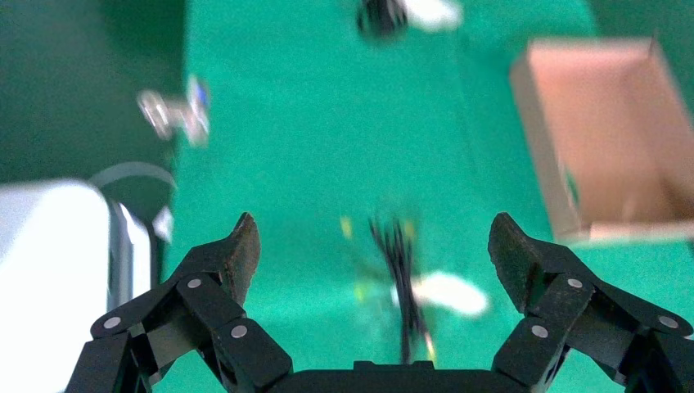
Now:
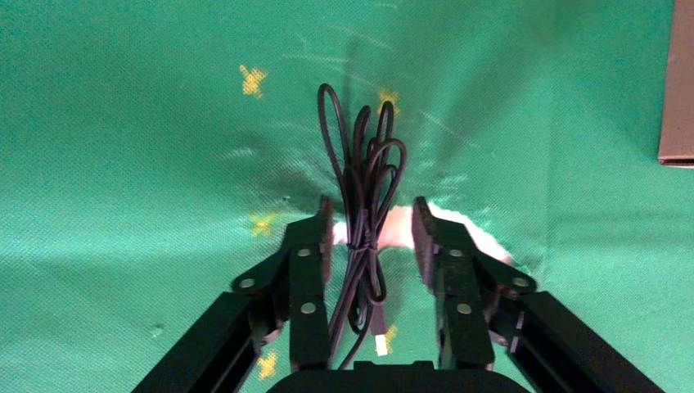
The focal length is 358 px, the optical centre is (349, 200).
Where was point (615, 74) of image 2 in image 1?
[516, 198]
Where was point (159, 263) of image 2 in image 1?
[310, 314]
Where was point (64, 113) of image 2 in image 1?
[266, 246]
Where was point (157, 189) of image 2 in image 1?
[307, 277]
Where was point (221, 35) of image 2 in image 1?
[330, 205]
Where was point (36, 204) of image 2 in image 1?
[253, 289]
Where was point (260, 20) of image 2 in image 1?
[346, 197]
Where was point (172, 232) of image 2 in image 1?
[315, 298]
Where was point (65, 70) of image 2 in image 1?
[266, 228]
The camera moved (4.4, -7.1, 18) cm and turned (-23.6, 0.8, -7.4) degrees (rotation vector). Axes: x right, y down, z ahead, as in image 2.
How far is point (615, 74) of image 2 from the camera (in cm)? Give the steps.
Same point in image 1: (516, 198)
Lens distortion: small
Corrected for the turn = (516, 198) rotated by (23.6, -0.8, 7.4) degrees = (532, 66)
Shift in x = 532 - 615 = -83 px
Pixels from centre = 532 - 349 = 183 px
Depth = (focal length * move right - pixels from centre * move ahead) / shift = (358 * 4.4 - 183 * 18) / (-83) = (1575.2 - 3294) / (-83) = -1718.8 / (-83) = 20.7 cm
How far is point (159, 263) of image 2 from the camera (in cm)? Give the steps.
Same point in image 1: (310, 314)
Lens distortion: small
Corrected for the turn = (310, 314) rotated by (23.6, -0.8, 7.4) degrees = (302, 157)
Shift in x = 302 - 159 = 143 px
Pixels from centre = 302 - 349 = -47 px
Depth = (focal length * move right - pixels from centre * move ahead) / shift = (358 * 4.4 - (-47) * 18) / 143 = (1575.2 - (-846)) / 143 = 2421.2 / 143 = 16.9 cm
